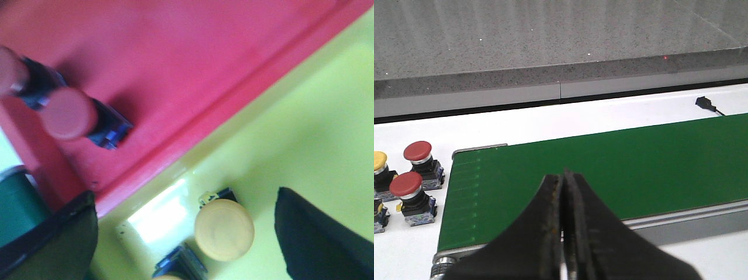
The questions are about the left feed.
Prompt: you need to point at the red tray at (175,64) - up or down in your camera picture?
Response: up

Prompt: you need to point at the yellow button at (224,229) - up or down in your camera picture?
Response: down

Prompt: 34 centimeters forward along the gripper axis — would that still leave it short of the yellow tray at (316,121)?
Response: no

